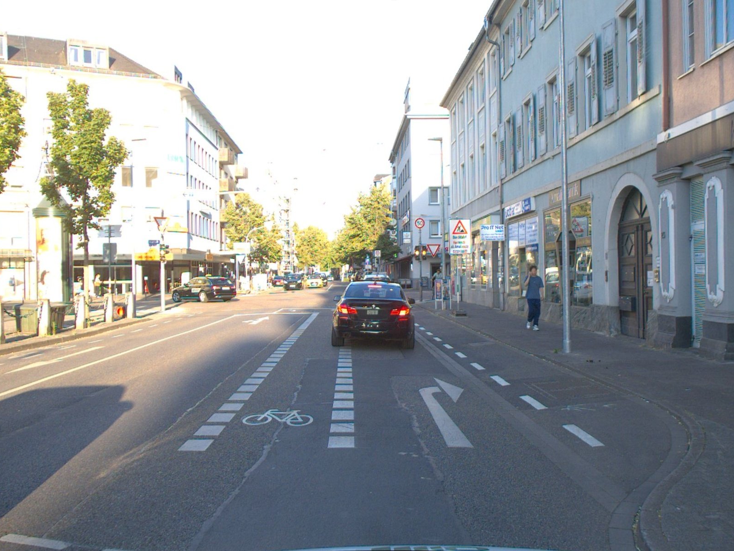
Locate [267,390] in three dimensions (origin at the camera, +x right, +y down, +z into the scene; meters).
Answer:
(-1.40, 1.53, 10.45)

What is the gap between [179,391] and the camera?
10.4 meters

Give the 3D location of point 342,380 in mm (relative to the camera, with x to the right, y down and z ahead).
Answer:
(-368, 1556, 11530)

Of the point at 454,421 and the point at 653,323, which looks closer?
the point at 454,421

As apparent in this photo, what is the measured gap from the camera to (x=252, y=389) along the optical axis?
34.5 ft

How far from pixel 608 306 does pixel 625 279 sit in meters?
0.72

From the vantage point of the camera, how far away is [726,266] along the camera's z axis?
12.0 meters

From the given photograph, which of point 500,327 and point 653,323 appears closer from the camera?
point 653,323

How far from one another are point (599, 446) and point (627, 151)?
35.3ft

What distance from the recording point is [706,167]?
12.6m

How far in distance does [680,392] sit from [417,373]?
15.1 feet

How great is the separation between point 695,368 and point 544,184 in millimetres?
13051

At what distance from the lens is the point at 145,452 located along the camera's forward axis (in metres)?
6.78

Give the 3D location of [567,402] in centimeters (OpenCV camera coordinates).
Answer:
(246, 148, 902)

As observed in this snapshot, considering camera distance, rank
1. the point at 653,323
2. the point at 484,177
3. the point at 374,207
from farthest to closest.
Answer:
the point at 374,207 → the point at 484,177 → the point at 653,323

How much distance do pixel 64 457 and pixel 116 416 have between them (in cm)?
189

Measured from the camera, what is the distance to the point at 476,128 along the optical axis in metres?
35.0

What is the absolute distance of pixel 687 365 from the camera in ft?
36.7

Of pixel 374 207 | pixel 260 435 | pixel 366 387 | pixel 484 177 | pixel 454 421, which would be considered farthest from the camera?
pixel 374 207

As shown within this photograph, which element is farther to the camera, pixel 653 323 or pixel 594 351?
pixel 653 323

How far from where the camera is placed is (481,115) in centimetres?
3355

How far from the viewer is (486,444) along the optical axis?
7.09 meters

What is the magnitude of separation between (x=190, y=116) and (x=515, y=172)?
1762 inches
